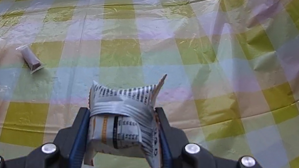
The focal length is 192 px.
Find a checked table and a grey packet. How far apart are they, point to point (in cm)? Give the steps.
Checked table: pixel (181, 19), depth: about 32.1 cm
Grey packet: pixel (119, 128), depth: about 9.6 cm
Difference in the image plane: about 15.5 cm
Depth difference = 32.1 - 9.6 = 22.5 cm
Distance = sqrt(difference in the image plane^2 + depth difference^2) = sqrt(15.5^2 + 22.5^2) = 27.3 cm
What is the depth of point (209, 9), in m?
0.324
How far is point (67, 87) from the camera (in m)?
0.224
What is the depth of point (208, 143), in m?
0.172
